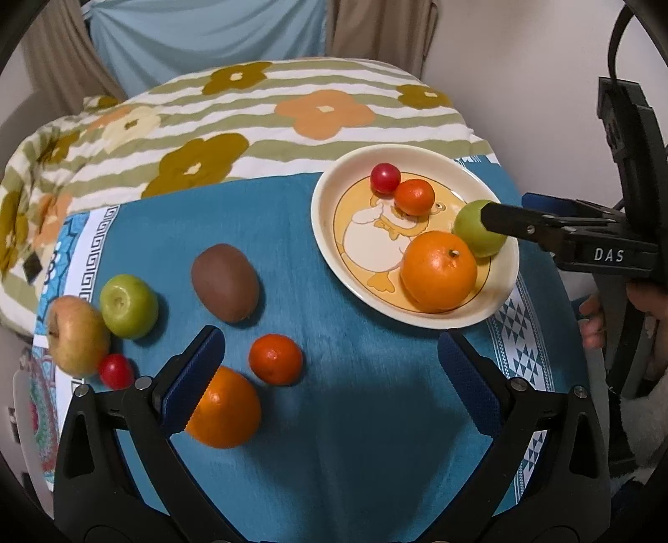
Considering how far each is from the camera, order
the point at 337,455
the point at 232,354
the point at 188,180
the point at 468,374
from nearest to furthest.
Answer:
1. the point at 468,374
2. the point at 337,455
3. the point at 232,354
4. the point at 188,180

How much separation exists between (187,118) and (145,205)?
2.037 ft

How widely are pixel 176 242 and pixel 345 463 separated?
0.809 ft

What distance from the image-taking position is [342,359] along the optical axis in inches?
7.11

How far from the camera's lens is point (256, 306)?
0.198 metres

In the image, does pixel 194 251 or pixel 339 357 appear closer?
pixel 339 357

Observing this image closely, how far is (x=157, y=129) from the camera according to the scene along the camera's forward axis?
0.631 meters

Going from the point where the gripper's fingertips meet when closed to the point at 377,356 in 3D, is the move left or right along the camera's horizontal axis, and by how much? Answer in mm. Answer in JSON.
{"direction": "right", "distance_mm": 35}

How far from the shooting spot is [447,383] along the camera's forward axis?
0.172 meters

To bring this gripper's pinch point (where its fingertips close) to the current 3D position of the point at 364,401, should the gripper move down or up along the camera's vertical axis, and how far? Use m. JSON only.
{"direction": "down", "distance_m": 0.071}

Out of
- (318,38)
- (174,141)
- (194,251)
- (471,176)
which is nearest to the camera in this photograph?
(194,251)

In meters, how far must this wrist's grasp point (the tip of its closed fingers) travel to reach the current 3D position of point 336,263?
0.059

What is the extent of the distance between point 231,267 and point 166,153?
62.6 cm

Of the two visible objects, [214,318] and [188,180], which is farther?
[188,180]

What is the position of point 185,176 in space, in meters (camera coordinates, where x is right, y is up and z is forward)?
(-0.353, 0.193, 0.527)

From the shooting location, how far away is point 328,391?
0.552 ft

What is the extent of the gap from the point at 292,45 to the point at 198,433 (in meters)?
1.555

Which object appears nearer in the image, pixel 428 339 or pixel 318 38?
pixel 428 339

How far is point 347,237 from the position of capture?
0.746 ft

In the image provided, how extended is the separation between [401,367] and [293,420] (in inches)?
3.52

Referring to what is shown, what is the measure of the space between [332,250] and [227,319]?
95 millimetres

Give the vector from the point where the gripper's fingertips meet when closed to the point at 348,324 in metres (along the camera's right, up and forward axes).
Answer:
(0.014, -0.018, 0.064)

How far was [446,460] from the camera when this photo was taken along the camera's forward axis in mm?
140

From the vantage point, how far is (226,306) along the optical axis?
0.168 m

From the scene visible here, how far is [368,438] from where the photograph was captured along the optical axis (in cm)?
15.1

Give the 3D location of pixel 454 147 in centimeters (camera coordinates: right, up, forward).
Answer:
(33.6, 29.8, 60.2)

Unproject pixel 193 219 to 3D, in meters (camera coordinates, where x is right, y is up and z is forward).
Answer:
(-0.144, 0.039, 0.240)
